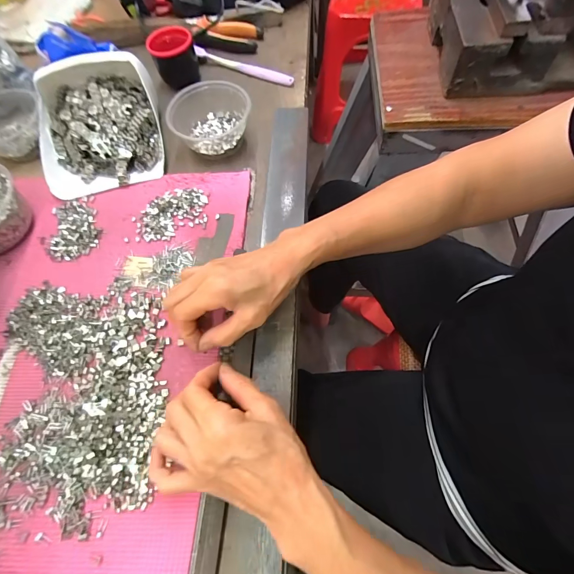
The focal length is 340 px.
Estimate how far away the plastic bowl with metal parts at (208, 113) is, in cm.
45.6
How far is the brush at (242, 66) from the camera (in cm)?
53.1
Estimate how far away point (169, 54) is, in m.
0.485
